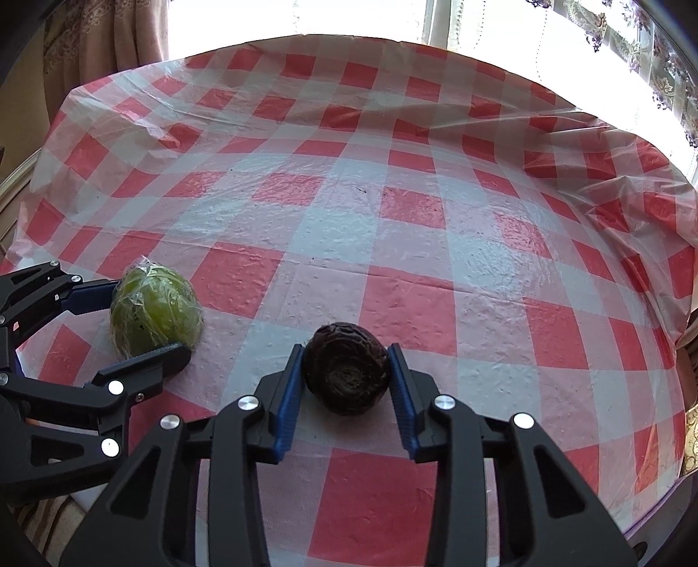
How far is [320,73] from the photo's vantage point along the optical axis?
1.195ft

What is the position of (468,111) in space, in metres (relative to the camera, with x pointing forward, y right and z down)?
(0.347, 0.202, -0.293)

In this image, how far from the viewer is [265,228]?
7.63 inches

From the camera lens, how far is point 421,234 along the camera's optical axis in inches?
7.86

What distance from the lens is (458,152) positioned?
34.3cm

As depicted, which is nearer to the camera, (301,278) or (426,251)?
(301,278)

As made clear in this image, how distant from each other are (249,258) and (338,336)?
0.10m

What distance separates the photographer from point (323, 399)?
0.341 feet

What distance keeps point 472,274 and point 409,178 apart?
0.455 feet

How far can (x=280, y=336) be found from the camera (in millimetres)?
138

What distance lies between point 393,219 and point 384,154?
0.14m

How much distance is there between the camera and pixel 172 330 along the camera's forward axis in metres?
0.11

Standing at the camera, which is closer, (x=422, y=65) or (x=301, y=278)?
(x=301, y=278)

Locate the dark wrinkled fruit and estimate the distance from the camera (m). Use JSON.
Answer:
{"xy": [346, 368], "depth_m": 0.104}

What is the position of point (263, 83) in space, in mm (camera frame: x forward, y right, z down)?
(358, -150, -360)

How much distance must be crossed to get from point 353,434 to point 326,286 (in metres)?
0.09

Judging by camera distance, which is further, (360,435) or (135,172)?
(135,172)

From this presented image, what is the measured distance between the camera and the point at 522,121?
1.041ft
